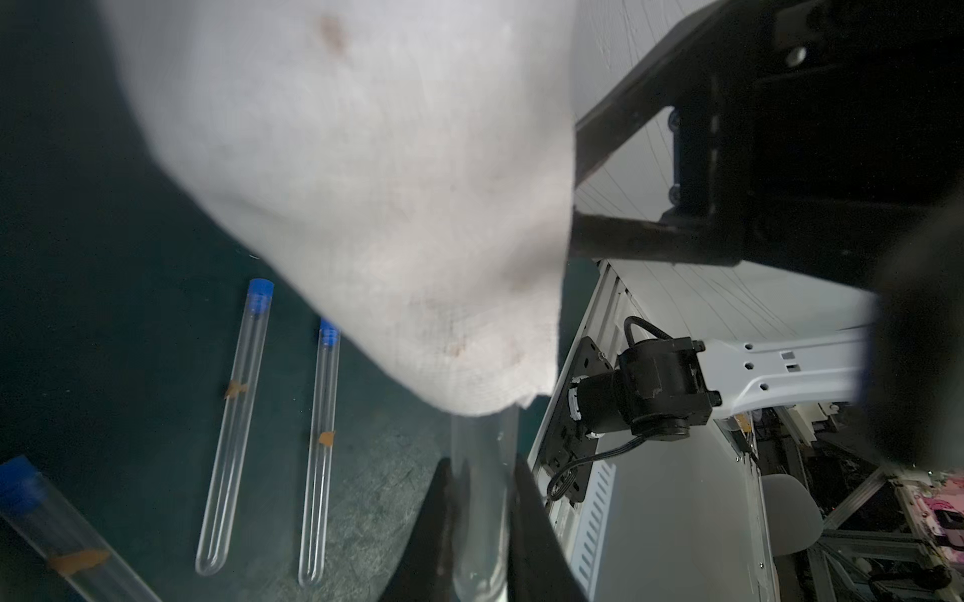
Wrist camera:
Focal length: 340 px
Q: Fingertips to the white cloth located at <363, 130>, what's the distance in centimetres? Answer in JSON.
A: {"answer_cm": 8.9}
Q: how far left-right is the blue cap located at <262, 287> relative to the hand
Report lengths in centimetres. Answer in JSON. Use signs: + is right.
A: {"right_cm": -15.1}
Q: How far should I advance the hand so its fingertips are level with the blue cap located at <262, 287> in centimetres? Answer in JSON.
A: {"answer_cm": 15.1}
